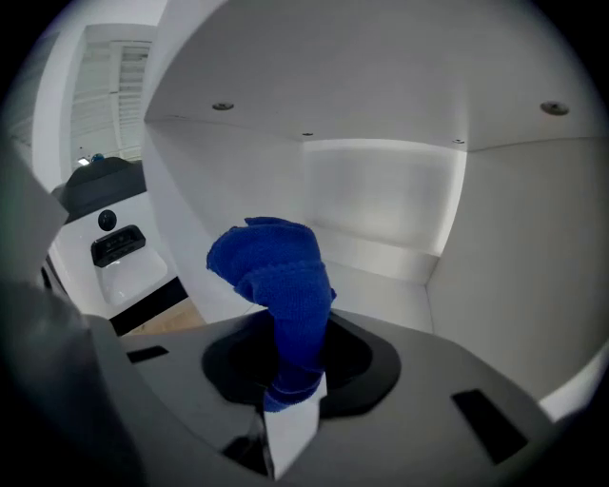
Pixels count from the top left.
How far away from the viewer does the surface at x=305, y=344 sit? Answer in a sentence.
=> Relative to the camera, the surface at x=305, y=344 sits at a depth of 3.0 in.
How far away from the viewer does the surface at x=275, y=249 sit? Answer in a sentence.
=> Relative to the camera, the surface at x=275, y=249 sits at a depth of 3.0 in.
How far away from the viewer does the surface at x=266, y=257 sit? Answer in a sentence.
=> Relative to the camera, the surface at x=266, y=257 sits at a depth of 3.0 in.
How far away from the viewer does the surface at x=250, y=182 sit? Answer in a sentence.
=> Relative to the camera, the surface at x=250, y=182 sits at a depth of 6.2 in.
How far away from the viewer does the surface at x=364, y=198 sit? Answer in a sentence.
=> Relative to the camera, the surface at x=364, y=198 sits at a depth of 9.3 in.
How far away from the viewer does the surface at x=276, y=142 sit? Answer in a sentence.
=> Relative to the camera, the surface at x=276, y=142 sits at a depth of 6.8 in.
